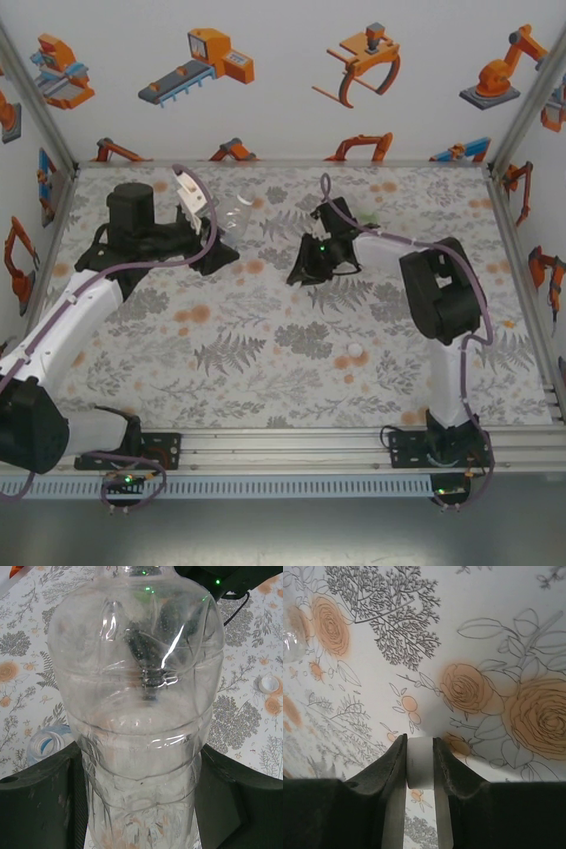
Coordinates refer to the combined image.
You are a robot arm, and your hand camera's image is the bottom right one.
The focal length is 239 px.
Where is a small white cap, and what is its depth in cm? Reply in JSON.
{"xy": [421, 766], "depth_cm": 12.9}
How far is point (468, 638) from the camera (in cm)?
10.5
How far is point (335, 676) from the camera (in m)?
0.189
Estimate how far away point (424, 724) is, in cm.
15.0
